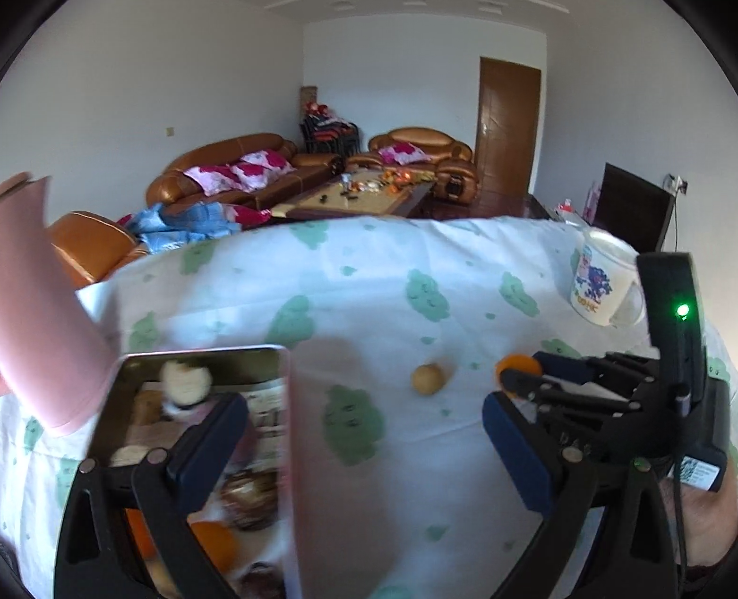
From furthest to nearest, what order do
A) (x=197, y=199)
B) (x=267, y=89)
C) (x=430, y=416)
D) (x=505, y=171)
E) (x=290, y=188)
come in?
(x=505, y=171) → (x=267, y=89) → (x=290, y=188) → (x=197, y=199) → (x=430, y=416)

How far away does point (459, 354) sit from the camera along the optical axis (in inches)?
9.78

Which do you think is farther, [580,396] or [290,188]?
[290,188]

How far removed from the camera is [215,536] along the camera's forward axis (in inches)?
3.86

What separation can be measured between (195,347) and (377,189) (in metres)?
1.796

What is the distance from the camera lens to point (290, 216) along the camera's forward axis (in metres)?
1.503

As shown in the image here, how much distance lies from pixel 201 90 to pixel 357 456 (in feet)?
10.894

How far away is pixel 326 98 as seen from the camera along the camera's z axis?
357.1cm

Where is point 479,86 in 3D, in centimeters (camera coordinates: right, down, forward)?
(153.6, -296.8, 297.2)

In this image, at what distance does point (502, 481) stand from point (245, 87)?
387.0 cm

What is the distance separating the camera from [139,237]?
0.905 meters

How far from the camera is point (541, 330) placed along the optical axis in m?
0.274

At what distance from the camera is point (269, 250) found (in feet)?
0.981

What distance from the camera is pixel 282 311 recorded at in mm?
282

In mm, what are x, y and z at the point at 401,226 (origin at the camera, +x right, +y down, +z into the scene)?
(38, -87, 333)

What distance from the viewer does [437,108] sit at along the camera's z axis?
3315 mm

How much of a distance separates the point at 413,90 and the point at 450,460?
14.332ft

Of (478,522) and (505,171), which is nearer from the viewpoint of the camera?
(478,522)

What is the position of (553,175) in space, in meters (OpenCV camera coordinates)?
(2.295, -1.571, 2.808)

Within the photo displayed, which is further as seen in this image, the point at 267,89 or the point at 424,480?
the point at 267,89

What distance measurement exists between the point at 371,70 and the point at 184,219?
144.51 inches

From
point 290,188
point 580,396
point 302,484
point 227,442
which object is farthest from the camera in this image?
point 290,188

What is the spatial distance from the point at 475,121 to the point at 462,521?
4.352 metres
